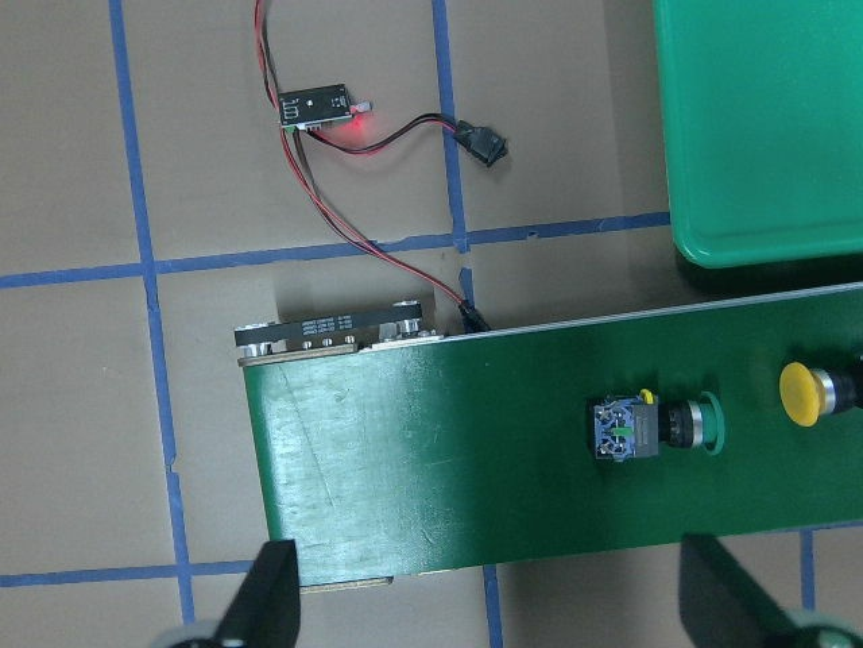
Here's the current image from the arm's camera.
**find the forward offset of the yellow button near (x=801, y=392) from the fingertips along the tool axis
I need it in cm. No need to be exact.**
22

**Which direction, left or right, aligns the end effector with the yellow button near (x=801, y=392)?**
right

